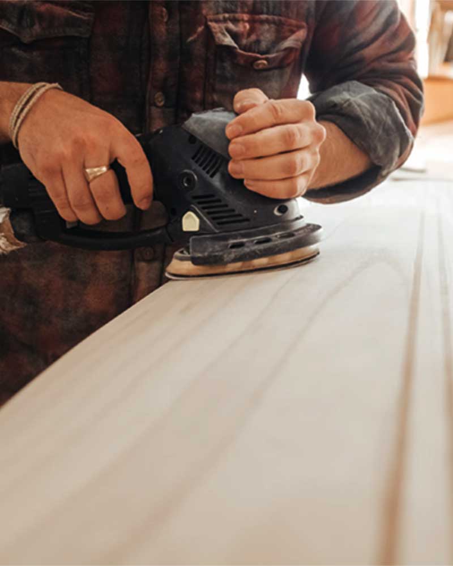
Q1. Of the sanding pad and the spot at (355, 385), which is a longer way from the camera?
A1. The sanding pad, I'd say.

Q2. Range to the beaded bracelet in centimetres? No need to be exact.
A2. Looks like 77 cm.

Q3. Camera distance of the shirt pocket near (252, 56) in centimetres? No need to be exact.
A3. It's about 96 cm away.

Q4. the spot at (335, 353) further from lens than the spot at (182, 32)
A4. Nope.

